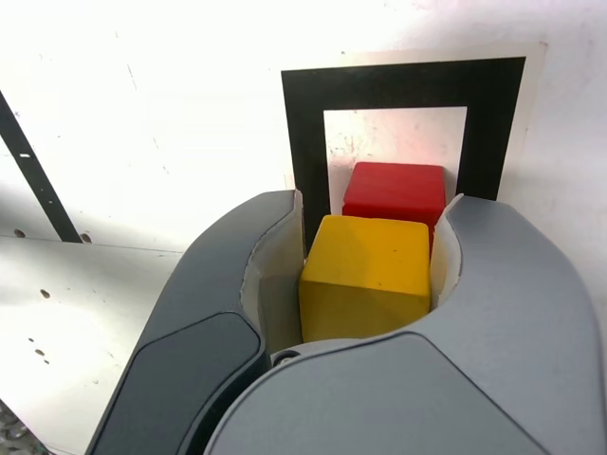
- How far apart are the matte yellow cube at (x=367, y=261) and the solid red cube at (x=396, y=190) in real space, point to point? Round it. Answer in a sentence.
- The matte yellow cube at (x=367, y=261) and the solid red cube at (x=396, y=190) are 5 cm apart.
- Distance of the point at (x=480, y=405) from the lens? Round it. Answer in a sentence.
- Looking through the camera, the point at (x=480, y=405) is about 5 cm away.
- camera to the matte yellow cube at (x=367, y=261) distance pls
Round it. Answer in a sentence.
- The matte yellow cube at (x=367, y=261) sits 11 cm from the camera.
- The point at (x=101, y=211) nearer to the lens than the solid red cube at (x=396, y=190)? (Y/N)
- N
